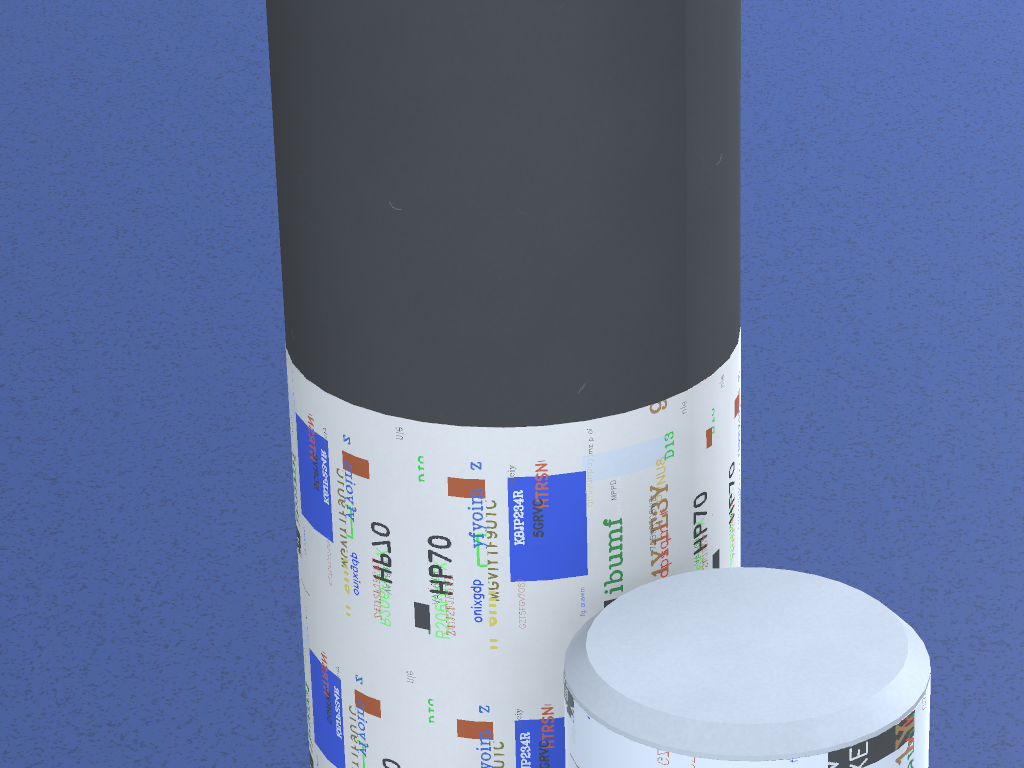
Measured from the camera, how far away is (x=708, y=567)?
66.8cm

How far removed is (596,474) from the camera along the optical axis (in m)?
0.641

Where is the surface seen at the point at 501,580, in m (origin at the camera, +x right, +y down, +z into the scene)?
(-0.002, 0.037, 0.648)

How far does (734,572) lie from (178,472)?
350 mm

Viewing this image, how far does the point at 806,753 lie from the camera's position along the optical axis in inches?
23.61

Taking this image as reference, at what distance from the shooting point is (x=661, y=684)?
61.4 cm

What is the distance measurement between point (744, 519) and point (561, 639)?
0.290m

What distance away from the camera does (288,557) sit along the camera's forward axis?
3.036 feet

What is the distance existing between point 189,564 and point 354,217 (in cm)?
31.1

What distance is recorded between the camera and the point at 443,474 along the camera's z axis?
0.641m

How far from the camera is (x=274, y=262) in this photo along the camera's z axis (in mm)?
1110

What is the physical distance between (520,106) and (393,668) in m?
0.119

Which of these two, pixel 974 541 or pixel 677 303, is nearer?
pixel 677 303

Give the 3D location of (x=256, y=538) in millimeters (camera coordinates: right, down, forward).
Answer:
(-69, 42, 936)

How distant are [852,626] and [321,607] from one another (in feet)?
0.355

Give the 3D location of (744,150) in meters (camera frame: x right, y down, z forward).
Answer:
(0.079, -0.080, 1.189)

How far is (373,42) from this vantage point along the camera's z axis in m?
0.610

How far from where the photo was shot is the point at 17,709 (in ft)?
2.808

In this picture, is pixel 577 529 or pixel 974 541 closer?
pixel 577 529

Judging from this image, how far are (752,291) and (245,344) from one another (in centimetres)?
15.8

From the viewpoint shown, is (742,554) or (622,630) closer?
(622,630)
